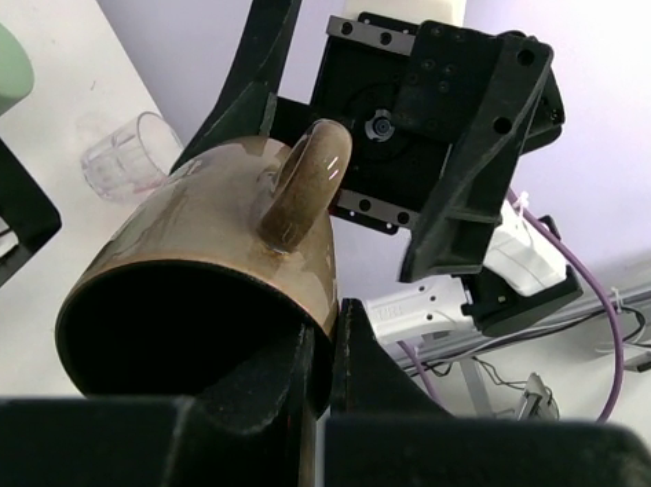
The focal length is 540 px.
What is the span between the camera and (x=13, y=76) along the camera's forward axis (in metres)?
0.356

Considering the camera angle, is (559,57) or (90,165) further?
(559,57)

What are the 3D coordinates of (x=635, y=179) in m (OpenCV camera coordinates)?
(0.496, -0.103, 0.832)

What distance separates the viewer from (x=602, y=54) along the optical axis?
763 millimetres

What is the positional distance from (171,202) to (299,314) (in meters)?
0.042

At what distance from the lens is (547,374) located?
0.998 m

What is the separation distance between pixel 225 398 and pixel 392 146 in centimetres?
19.8

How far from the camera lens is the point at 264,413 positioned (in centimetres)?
7.3

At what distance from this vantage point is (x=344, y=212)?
268 mm

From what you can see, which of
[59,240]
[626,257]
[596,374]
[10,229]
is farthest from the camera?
[596,374]

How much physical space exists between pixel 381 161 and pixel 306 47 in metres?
0.602

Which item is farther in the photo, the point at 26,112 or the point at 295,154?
the point at 26,112

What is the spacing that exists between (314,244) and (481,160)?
9.7cm

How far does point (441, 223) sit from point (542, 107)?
148mm

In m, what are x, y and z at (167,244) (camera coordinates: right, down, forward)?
(-0.033, 0.000, 0.116)

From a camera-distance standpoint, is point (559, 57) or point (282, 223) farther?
point (559, 57)

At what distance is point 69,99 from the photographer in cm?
64.6

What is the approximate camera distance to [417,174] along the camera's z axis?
25.8 cm

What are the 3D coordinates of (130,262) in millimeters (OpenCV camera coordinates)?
(-40, 4, 113)

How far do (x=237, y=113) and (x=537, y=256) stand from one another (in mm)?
358

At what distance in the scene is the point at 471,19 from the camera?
0.766 m

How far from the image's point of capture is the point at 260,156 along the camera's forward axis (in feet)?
0.528

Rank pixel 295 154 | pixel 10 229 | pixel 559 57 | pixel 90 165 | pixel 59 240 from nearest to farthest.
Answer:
pixel 295 154, pixel 10 229, pixel 59 240, pixel 90 165, pixel 559 57
